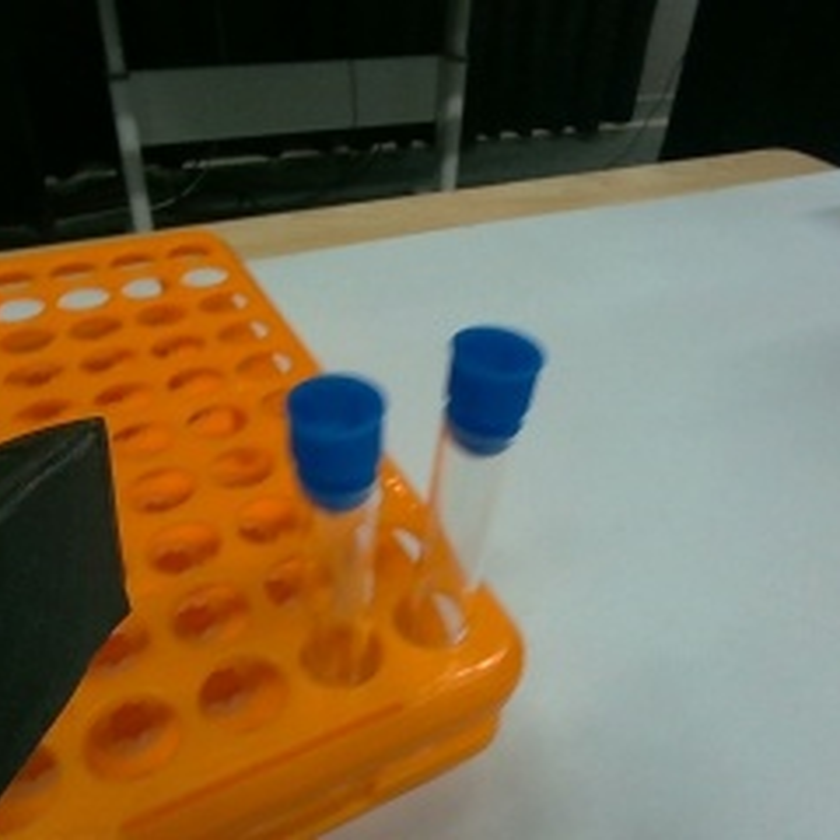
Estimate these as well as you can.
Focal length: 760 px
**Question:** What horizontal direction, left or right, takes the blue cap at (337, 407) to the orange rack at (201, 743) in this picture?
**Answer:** left

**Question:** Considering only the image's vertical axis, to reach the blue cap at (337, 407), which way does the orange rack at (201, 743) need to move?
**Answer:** up

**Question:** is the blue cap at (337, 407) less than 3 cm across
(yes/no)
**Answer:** yes

